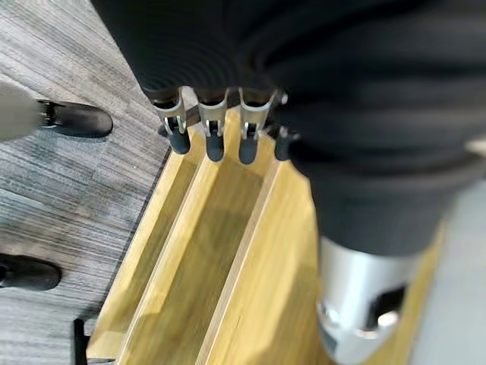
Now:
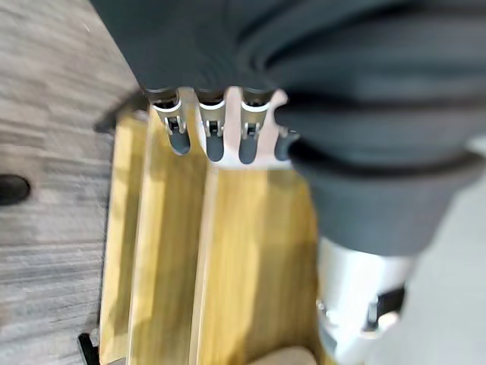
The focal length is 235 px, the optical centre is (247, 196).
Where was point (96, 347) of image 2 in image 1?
[88, 337]
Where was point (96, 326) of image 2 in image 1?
[94, 316]
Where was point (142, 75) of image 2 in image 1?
on the gripper
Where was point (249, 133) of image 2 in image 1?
on the gripper
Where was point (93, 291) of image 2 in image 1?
[103, 279]
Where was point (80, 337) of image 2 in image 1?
[75, 321]
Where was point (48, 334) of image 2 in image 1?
[48, 308]
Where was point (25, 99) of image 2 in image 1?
[114, 90]
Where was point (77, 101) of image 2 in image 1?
hidden
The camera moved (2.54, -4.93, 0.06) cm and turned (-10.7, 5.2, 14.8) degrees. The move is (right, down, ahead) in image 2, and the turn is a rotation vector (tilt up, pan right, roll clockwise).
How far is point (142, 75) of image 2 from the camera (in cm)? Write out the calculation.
Same point in image 1: it moves with the camera, so can't triangulate
Depth ~ 7.1 cm
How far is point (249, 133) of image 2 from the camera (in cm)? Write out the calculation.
Same point in image 1: it moves with the camera, so can't triangulate
Depth ~ 14.9 cm
